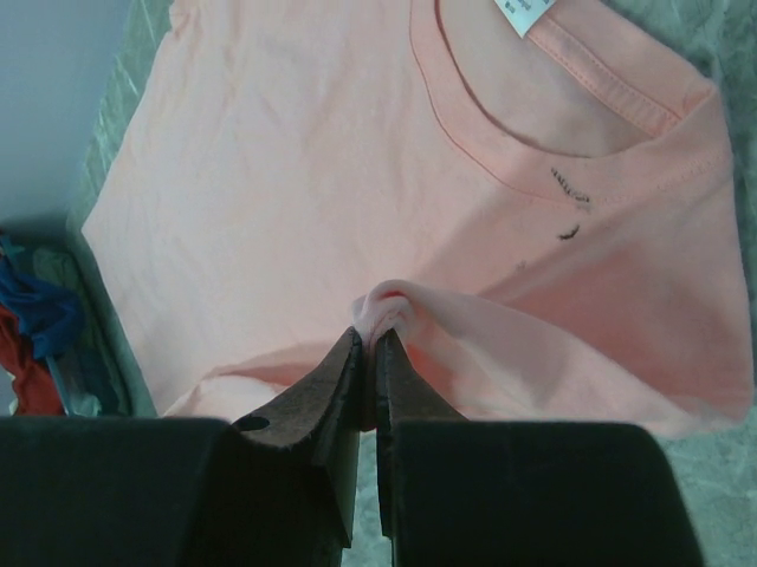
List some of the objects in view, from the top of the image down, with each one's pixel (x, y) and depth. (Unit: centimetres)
blue cloth: [52, 315]; 61.4 cm
red cloth: [34, 389]; 63.8 cm

